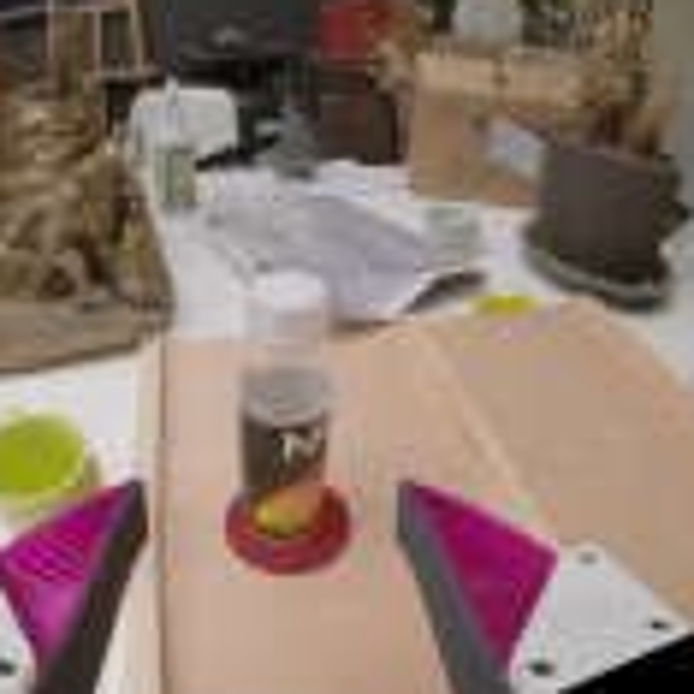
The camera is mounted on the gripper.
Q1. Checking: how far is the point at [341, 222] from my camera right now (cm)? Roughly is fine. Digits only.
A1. 79

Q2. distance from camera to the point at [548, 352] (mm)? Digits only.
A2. 559

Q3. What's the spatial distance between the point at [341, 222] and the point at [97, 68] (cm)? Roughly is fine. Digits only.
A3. 189

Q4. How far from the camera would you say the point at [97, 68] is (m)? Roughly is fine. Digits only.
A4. 1.90

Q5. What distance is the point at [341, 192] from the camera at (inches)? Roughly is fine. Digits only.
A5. 37

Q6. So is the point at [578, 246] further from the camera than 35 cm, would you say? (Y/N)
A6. Y.

